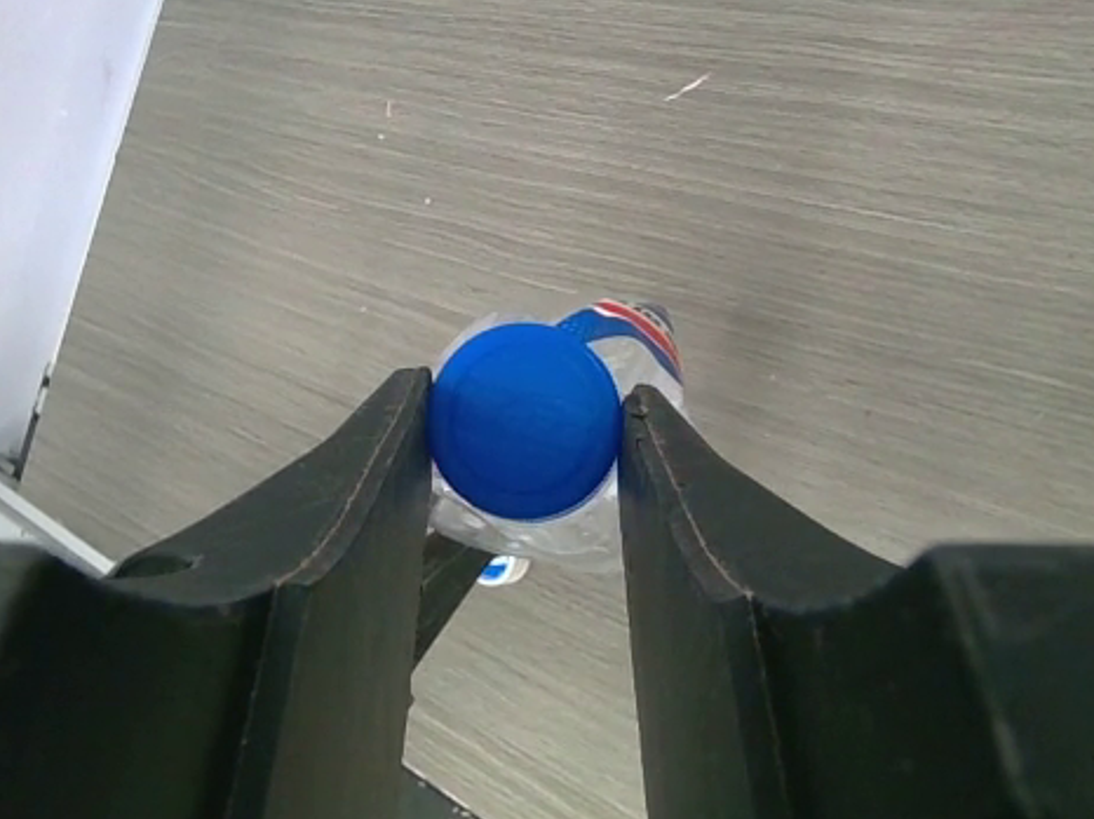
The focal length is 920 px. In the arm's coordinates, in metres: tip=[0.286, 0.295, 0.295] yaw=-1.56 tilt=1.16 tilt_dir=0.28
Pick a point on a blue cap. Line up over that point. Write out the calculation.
Blue cap: pixel (524, 411)
Going straight down, the gripper lands at: (524, 403)
Gap right in the image ≈ 0.005 m
Gap up in the image ≈ -0.003 m
Image right, in the arm's axes = (cos(yaw), sin(yaw)) = (cos(-1.56), sin(-1.56)) = (0.011, -1.000)
Image up, in the arm's axes = (-sin(yaw), cos(yaw)) = (1.000, 0.011)
Move = gap right * image right + gap up * image up = 0.005 * (0.011, -1.000) + (-0.003) * (1.000, 0.011) = (-0.003, -0.005) m
New position = tip + move = (0.286, 0.295) + (-0.003, -0.005) = (0.283, 0.290) m
Length of the move = sqrt((-0.003)^2 + (-0.005)^2) = 0.006 m
Lined up before the move (within 0.02 m)? 0.006 < 0.02, so yes
